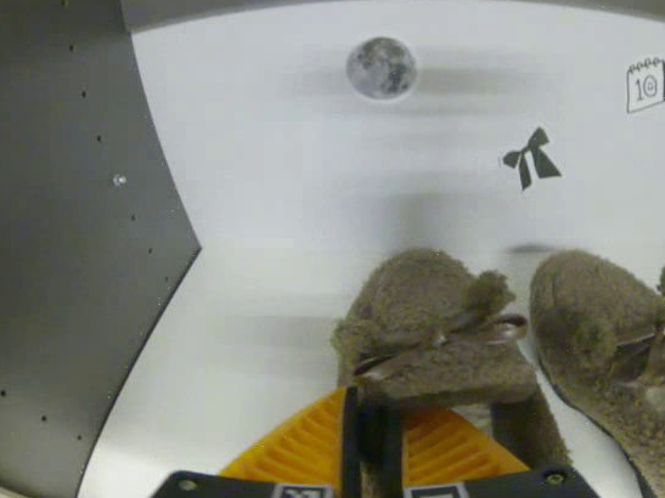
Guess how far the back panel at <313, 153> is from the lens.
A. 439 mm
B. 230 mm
B
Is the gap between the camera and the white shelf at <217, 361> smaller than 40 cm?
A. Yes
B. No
A
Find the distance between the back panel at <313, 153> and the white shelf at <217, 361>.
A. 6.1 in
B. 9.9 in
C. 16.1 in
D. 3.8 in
A
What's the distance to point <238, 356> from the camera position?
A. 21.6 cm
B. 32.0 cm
A
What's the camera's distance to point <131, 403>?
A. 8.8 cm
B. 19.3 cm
B
